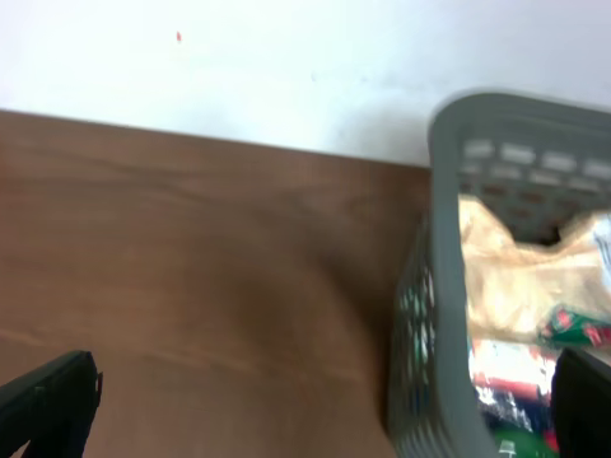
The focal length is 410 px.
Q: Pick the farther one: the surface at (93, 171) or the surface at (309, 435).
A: surface at (93, 171)
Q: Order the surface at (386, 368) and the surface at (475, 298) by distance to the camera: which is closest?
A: surface at (475, 298)
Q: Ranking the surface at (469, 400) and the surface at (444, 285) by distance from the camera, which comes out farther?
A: surface at (444, 285)
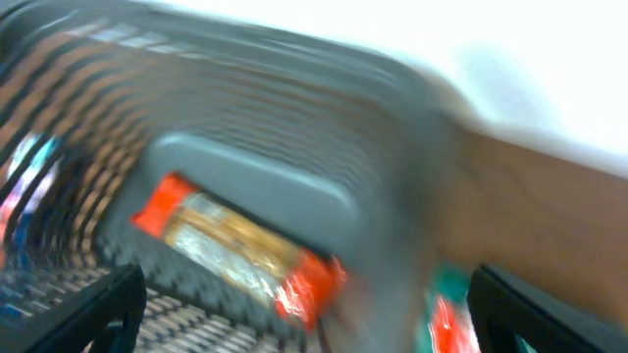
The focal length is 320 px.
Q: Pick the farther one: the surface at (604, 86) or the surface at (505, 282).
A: surface at (604, 86)
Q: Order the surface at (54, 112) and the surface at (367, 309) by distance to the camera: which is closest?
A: surface at (54, 112)
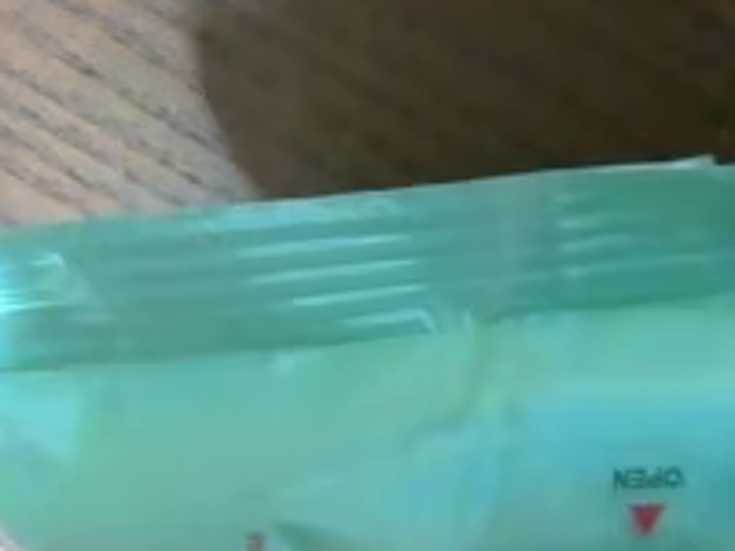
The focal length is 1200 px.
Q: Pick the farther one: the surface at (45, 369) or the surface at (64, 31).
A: surface at (64, 31)
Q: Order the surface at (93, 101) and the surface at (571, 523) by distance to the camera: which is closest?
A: surface at (571, 523)
